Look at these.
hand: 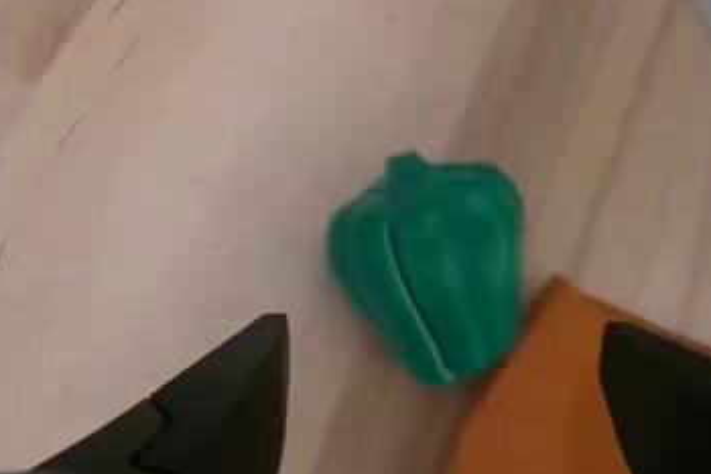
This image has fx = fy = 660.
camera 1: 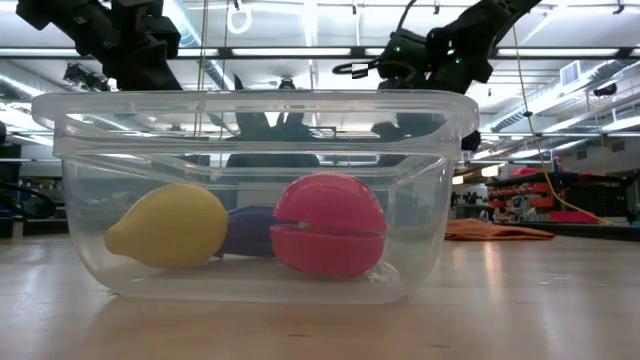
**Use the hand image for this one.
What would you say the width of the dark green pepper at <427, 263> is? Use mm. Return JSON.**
{"answer_mm": 48}

